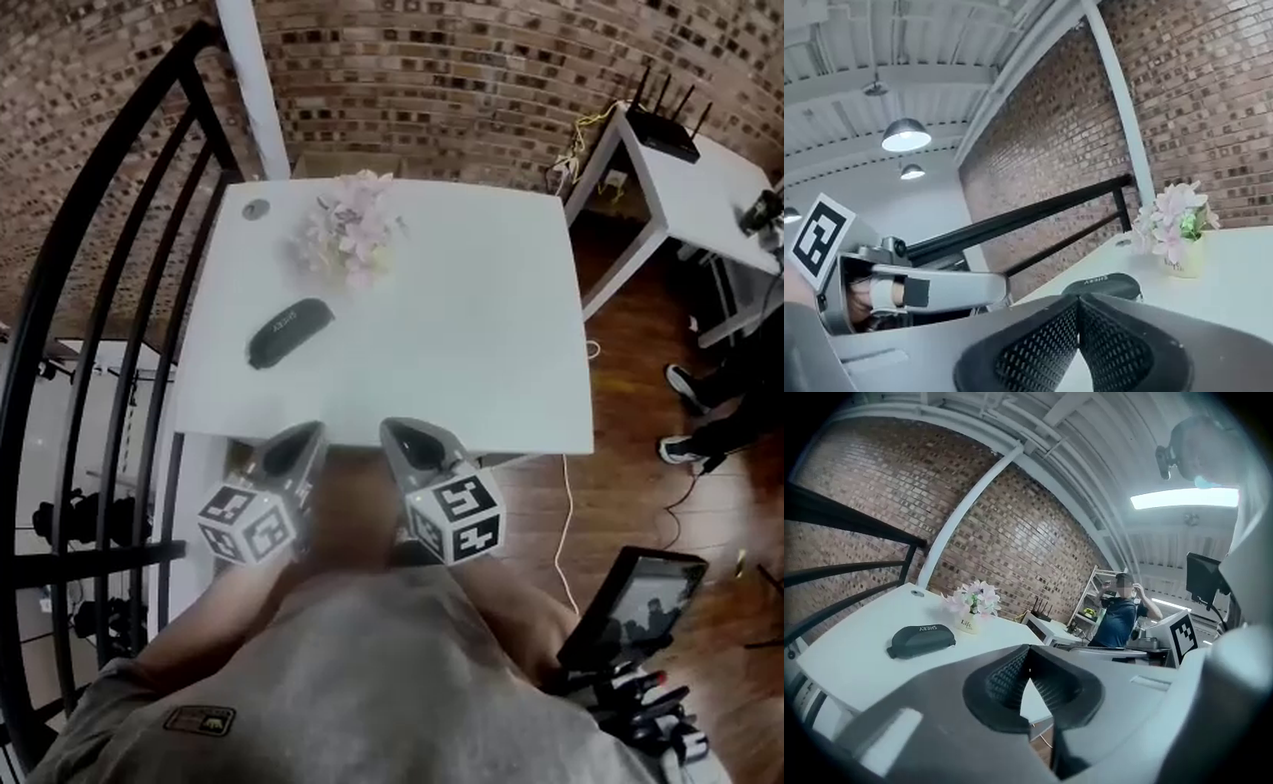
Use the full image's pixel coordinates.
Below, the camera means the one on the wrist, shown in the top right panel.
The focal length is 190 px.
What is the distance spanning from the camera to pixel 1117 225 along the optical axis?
1455 mm

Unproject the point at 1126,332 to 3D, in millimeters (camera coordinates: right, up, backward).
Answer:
(36, -55, -61)

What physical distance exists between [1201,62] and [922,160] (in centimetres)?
608.5

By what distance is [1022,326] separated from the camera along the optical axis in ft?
0.239

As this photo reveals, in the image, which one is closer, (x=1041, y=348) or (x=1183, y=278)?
(x=1041, y=348)

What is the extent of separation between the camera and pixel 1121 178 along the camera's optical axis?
3.919 ft

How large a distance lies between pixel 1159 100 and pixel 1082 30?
943 mm

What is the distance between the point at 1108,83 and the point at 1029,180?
1.489 metres

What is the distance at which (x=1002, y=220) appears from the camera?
759 millimetres

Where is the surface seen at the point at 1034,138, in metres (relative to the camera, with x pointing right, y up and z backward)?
(0.060, 0.649, -2.176)

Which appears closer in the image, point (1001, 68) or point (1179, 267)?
point (1179, 267)

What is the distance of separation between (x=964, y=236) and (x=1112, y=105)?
1285 mm

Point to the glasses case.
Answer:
(1102, 288)

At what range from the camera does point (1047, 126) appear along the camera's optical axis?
1936 mm

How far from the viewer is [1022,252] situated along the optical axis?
10.565ft

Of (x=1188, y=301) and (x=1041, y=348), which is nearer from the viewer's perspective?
(x=1041, y=348)

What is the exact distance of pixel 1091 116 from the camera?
1.439 metres

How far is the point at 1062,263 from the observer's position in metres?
2.297
